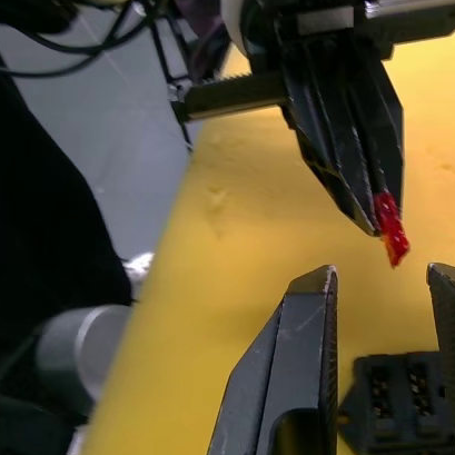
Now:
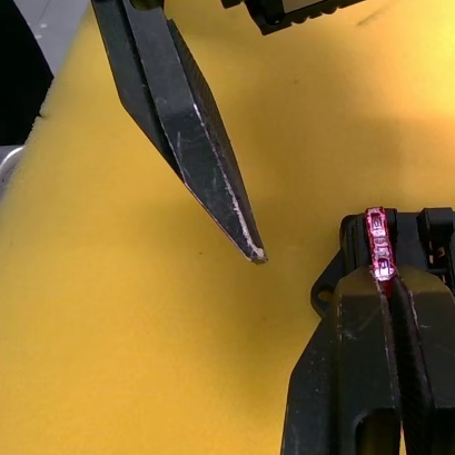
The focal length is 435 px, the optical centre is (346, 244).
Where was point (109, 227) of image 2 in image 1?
[185, 382]
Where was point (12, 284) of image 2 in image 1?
[118, 429]
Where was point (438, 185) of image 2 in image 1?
[423, 331]
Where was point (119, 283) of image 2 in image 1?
[193, 424]
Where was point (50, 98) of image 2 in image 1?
[142, 287]
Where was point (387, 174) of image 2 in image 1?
[384, 326]
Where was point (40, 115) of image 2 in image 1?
[135, 300]
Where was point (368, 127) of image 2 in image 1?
[368, 290]
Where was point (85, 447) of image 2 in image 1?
out of view
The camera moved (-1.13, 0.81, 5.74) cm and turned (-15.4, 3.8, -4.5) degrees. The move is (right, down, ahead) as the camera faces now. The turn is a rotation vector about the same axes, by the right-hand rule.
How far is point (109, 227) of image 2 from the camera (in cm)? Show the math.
In image 1: (185, 382)
Lens distortion: small
Corrected for the turn = (185, 382) rotated by (15.4, -3.8, 4.5) degrees = (153, 249)
Shift in x = 153 - 109 = 44 px
Pixels from centre = 153 - 346 = -193 px
Depth = (focal length * move right - pixels from centre * move ahead) / shift = (435 * (-1.13) - (-193) * 5.74) / 44 = (-491.55 - (-1107.82)) / 44 = 616.27 / 44 = 14.0 cm
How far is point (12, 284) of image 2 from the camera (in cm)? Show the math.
In image 1: (118, 429)
Lens distortion: too large to triangulate
Estimated depth ≈ 12.8 cm
